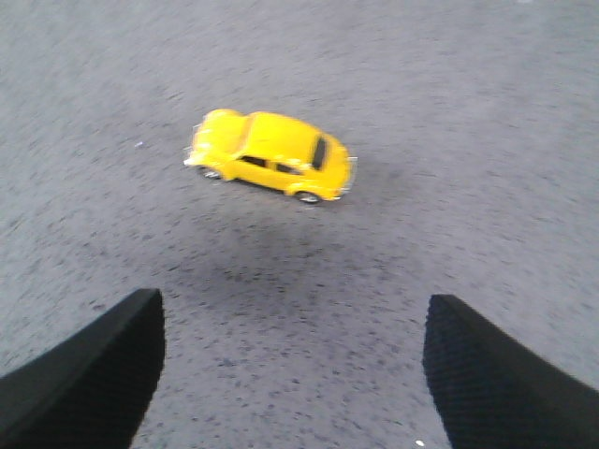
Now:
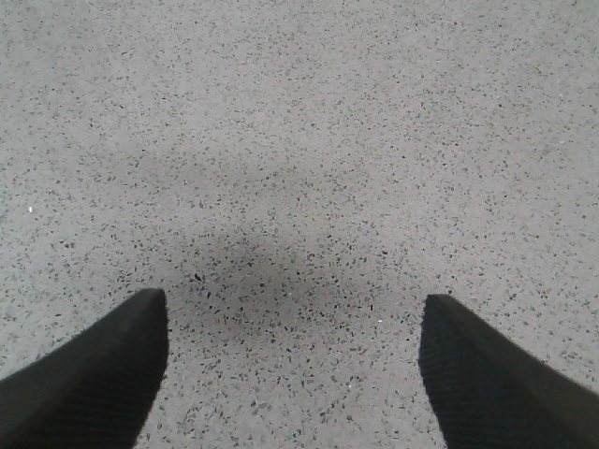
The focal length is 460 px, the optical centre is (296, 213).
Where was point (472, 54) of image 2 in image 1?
[544, 136]
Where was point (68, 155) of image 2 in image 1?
[107, 207]
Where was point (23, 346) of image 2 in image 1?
hidden
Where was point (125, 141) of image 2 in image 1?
[166, 197]
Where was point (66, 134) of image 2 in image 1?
[107, 182]
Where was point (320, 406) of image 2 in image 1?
out of view
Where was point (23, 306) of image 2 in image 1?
hidden
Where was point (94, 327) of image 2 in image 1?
on the gripper
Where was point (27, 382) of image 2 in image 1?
on the gripper
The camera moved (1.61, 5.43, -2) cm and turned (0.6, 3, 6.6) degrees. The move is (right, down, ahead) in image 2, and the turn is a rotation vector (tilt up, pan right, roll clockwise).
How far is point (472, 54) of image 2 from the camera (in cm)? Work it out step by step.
Same point in image 1: (544, 136)
Lens distortion: small
Without the rotation = (544, 136) rotated by (-0.6, -3, -6.6) degrees = (504, 117)
Shift in y = 117 - 54 = 63 px
Pixels from centre = 117 - 213 = -96 px
Depth = (focal length * move down - pixels from centre * move ahead) / shift = (460 * 5.43 - (-96) * (-2)) / 63 = (2497.8 - 192) / 63 = 2305.8 / 63 = 36.6 cm
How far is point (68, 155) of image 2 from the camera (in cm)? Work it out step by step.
Same point in image 1: (107, 207)
Lens distortion: small
Without the rotation = (107, 207) rotated by (-0.6, -3, -6.6) degrees = (79, 235)
Shift in y = 235 - 155 = 80 px
Pixels from centre = 235 - 213 = 22 px
Depth = (focal length * move down - pixels from centre * move ahead) / shift = (460 * 5.43 - 22 * (-2)) / 80 = (2497.8 - (-44)) / 80 = 2541.8 / 80 = 31.8 cm
